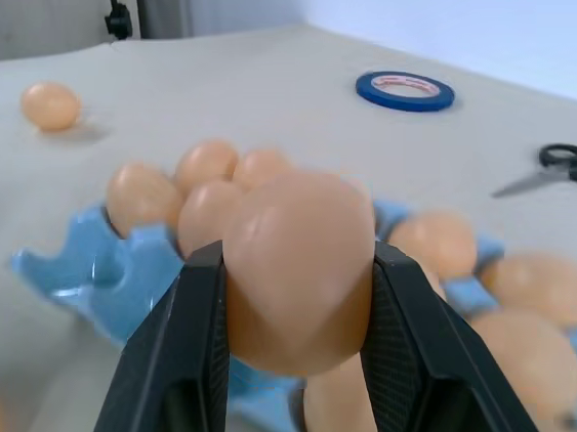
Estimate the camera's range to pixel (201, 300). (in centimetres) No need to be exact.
7
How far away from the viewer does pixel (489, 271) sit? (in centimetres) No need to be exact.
19
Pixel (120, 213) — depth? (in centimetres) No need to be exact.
20
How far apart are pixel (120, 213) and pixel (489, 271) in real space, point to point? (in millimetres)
181
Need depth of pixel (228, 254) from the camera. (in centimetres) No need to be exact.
8
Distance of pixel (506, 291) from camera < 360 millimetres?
Yes
